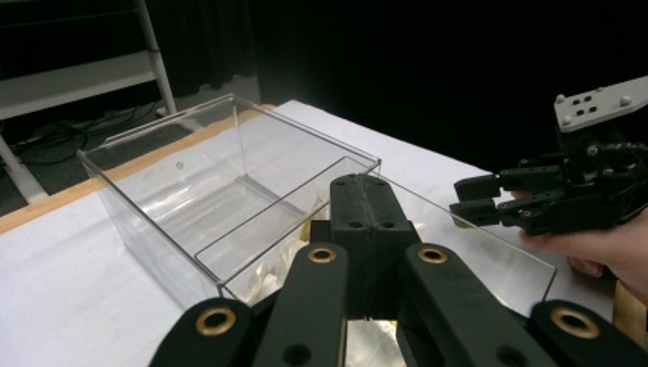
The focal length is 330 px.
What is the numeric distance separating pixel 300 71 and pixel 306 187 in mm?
1155

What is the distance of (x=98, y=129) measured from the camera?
5.941 feet

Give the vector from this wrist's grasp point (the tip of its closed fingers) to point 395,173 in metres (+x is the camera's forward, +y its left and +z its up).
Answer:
(0.321, -0.083, 0.021)

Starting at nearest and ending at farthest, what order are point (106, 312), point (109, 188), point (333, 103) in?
point (109, 188) < point (106, 312) < point (333, 103)

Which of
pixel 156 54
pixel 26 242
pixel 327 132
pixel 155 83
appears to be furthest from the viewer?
pixel 155 83

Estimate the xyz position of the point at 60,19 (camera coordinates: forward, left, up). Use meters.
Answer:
(1.459, 1.168, 0.730)

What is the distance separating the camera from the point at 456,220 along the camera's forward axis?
0.750ft

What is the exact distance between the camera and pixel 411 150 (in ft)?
1.579

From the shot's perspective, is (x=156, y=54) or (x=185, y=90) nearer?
(x=156, y=54)

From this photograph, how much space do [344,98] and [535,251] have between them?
916 mm

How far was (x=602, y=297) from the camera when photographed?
0.967 ft

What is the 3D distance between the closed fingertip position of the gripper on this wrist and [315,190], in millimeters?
136

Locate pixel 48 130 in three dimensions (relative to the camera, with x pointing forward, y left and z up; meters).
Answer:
(1.764, 1.480, 0.285)

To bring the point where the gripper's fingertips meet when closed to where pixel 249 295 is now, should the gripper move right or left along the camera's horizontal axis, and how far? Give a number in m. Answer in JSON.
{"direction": "left", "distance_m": 0.061}

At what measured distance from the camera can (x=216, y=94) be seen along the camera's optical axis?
224.2 cm

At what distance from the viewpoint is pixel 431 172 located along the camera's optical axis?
0.442 metres

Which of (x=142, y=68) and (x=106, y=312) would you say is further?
(x=142, y=68)

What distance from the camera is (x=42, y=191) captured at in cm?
133.1

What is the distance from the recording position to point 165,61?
1.964m

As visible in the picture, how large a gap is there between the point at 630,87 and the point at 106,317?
0.429 m

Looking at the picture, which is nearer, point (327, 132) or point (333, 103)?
point (327, 132)

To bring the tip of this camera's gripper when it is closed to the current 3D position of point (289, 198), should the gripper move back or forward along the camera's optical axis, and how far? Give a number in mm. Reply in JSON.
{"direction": "forward", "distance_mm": 122}

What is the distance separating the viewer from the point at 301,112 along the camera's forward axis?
22.35 inches

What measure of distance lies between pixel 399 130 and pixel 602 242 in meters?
0.792

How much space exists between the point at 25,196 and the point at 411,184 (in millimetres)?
1580

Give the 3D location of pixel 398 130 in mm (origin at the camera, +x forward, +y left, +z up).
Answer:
(1012, -225, 162)

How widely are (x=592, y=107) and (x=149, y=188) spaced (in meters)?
0.378
